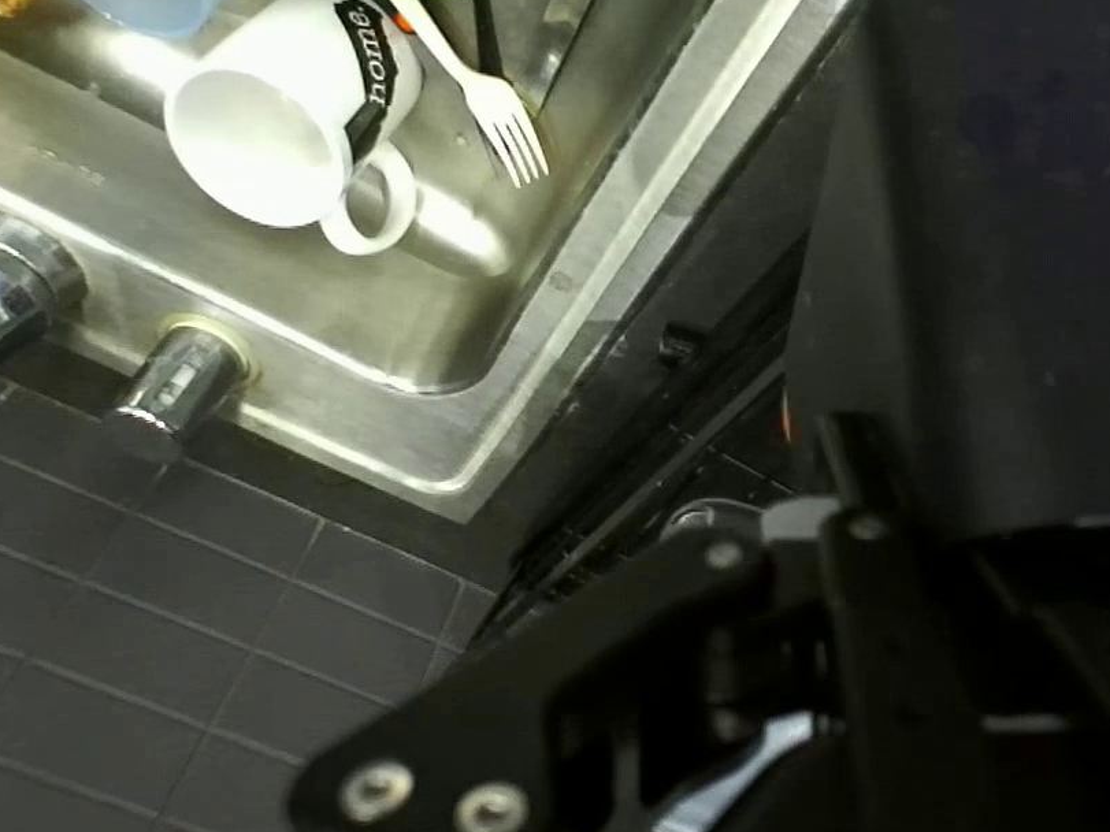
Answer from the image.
Do you know how wide the white mug near (288, 106) is? Round it.
=> around 13 centimeters
Give me the range from the camera to the white mug near (288, 106). Round it.
=> around 47 centimeters
